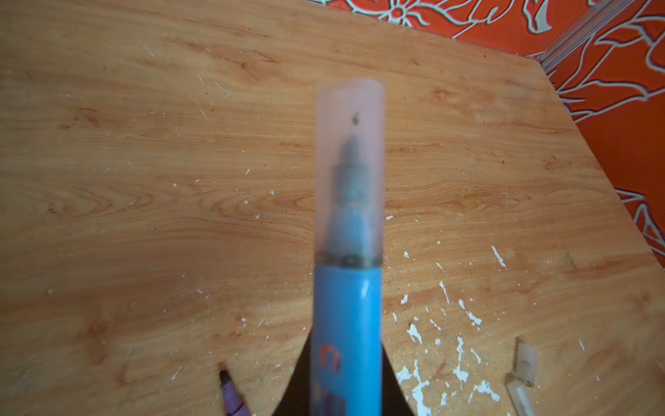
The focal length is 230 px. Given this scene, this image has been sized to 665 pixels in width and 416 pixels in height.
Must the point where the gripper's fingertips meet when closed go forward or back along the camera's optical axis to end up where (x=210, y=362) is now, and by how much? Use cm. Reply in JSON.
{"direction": "forward", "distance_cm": 8.4}

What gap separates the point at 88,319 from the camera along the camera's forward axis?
0.166 metres

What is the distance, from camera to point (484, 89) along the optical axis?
1.470ft

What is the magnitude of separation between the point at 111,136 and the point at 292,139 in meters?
0.168

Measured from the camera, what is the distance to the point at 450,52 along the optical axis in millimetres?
462

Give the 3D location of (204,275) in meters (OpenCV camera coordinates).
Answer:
(-0.113, 0.060, 0.197)

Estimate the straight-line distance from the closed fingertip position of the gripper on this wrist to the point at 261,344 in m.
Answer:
0.130

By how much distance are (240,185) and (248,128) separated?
0.221ft

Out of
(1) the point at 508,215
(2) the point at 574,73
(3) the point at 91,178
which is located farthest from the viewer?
(2) the point at 574,73

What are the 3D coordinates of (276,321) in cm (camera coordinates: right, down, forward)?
(-5.3, 9.8, 20.1)

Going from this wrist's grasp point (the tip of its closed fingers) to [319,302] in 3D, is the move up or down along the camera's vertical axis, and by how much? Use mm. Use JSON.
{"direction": "up", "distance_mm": 30}

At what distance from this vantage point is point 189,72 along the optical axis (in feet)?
0.873

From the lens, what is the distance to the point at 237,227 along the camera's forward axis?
8.65 inches

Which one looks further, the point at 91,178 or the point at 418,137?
the point at 418,137

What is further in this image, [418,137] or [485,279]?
[418,137]

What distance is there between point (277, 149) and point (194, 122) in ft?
0.289

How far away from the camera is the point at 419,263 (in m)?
0.265

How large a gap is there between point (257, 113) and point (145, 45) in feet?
0.460

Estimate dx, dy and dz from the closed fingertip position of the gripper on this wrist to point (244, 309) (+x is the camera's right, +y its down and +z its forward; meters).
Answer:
(-0.079, 0.035, 0.103)

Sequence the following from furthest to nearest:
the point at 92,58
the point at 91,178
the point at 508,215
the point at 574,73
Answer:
the point at 574,73, the point at 508,215, the point at 92,58, the point at 91,178

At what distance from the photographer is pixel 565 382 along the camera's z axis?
0.867 feet

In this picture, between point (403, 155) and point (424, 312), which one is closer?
point (424, 312)

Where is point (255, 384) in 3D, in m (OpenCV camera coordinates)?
(-0.064, 0.134, 0.181)

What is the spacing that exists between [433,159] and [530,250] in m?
0.179

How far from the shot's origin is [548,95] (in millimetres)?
526

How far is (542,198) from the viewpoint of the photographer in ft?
1.244

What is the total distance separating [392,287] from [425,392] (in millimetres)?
89
